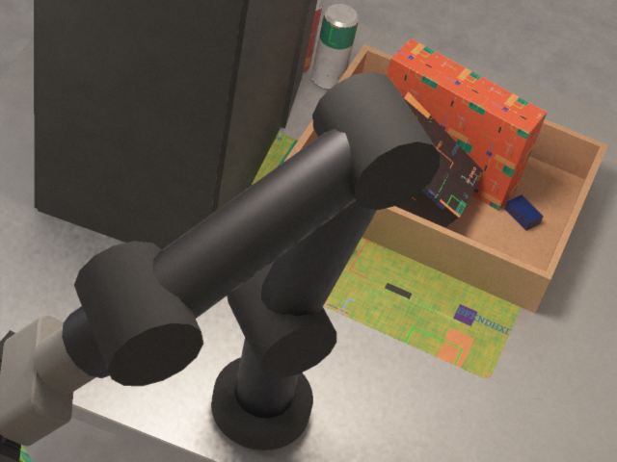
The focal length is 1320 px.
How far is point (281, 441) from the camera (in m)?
1.601
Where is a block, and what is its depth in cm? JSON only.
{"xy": [523, 212], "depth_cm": 191.8}
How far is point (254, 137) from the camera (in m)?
1.787
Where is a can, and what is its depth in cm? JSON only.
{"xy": [335, 44], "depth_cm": 198.7}
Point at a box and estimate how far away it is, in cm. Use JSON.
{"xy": [471, 116], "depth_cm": 185.8}
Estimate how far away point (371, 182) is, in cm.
129.1
